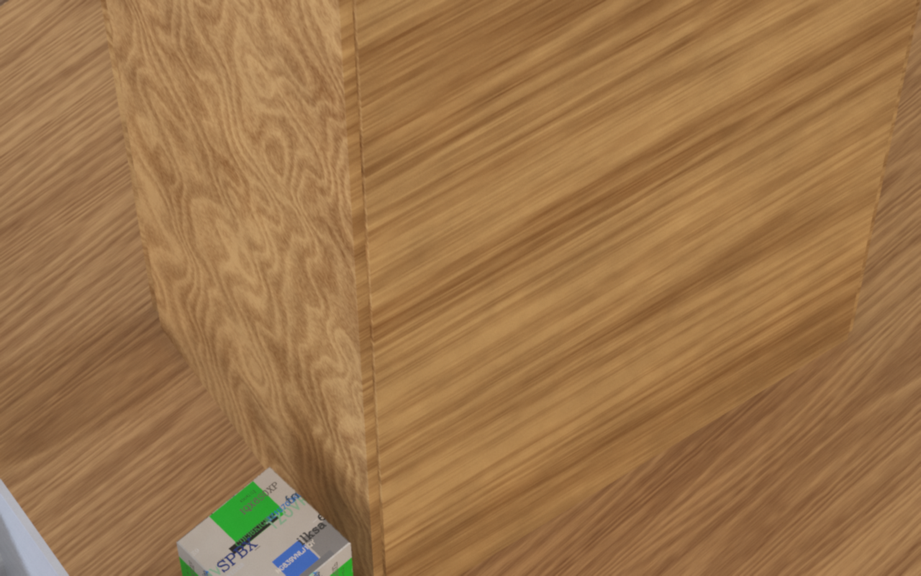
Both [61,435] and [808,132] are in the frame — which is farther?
[61,435]

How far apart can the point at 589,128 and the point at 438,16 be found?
7.25 inches

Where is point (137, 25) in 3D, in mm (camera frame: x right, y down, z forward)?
(-179, -145, 1607)

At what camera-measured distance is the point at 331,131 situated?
1.398 meters

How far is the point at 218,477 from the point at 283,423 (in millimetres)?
115

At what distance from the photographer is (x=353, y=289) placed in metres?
1.497

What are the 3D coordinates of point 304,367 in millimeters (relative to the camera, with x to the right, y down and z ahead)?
(-89, 45, 1659)

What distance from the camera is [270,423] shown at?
1.796 meters

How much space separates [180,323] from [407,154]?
0.486 meters

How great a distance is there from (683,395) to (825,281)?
115 millimetres

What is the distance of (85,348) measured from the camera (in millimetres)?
1919

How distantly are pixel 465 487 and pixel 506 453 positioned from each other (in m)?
0.032

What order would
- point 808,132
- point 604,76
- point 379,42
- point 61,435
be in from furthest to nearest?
point 61,435
point 808,132
point 604,76
point 379,42

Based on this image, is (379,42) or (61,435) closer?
(379,42)

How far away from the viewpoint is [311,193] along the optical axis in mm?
1477

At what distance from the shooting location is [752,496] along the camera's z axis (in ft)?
6.092

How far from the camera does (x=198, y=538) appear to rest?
5.552ft

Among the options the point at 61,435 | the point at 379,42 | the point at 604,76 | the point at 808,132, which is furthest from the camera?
the point at 61,435

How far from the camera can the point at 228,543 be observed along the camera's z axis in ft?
5.546

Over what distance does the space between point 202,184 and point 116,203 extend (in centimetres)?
33.9

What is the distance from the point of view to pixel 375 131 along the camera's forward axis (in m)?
1.386

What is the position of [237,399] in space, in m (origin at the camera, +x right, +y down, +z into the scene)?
(-0.141, 0.071, 1.841)
